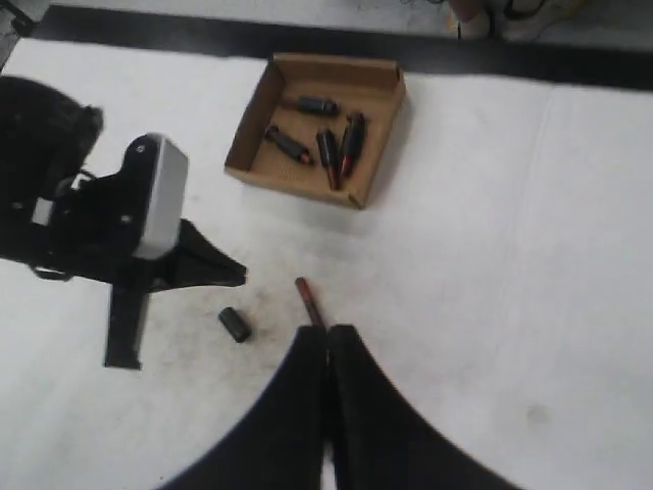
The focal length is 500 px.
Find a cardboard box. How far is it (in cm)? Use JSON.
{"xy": [365, 86], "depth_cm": 54.8}
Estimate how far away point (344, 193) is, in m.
0.470
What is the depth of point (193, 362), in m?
0.507
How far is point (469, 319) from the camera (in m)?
0.419
